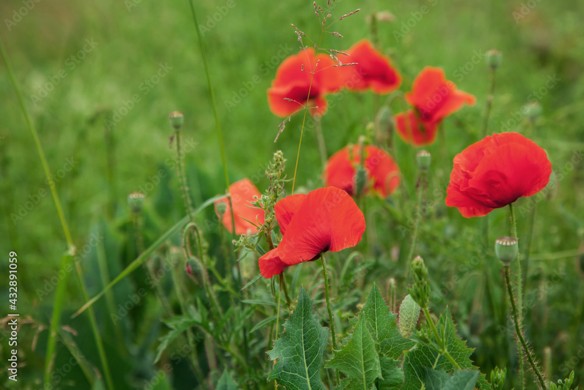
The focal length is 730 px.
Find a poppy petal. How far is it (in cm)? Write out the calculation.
Location: (322, 226)
Opposite edges: (279, 255), (355, 203)
Span in pixels = √((355 - 279)² + (255 - 203)²) = 92 px
Real span ≈ 5.8 cm
Distance from the camera = focal length × real span / span in pixels = 730 × 5.8 / 92 = 46.0 cm
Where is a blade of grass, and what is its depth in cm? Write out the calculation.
Location: (146, 254)
Opposite edges: (71, 317), (223, 195)
Span in pixels = √((223 - 71)² + (317 - 195)²) = 195 px
Real span ≈ 15.2 cm
Distance from the camera = focal length × real span / span in pixels = 730 × 15.2 / 195 = 56.9 cm
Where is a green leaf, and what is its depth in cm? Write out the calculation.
Location: (384, 325)
Opposite edges: (369, 292), (399, 357)
Span in pixels = √((399 - 369)² + (357 - 292)²) = 72 px
Real span ≈ 4.7 cm
Distance from the camera = focal length × real span / span in pixels = 730 × 4.7 / 72 = 47.7 cm
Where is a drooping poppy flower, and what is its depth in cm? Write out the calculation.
Location: (496, 173)
Opposite edges: (446, 197), (544, 152)
Span in pixels = √((544 - 446)² + (197 - 152)²) = 108 px
Real span ≈ 7.0 cm
Distance from the camera = focal length × real span / span in pixels = 730 × 7.0 / 108 = 47.3 cm
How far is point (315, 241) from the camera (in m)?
0.462
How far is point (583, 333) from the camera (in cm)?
66.5
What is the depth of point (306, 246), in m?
0.457
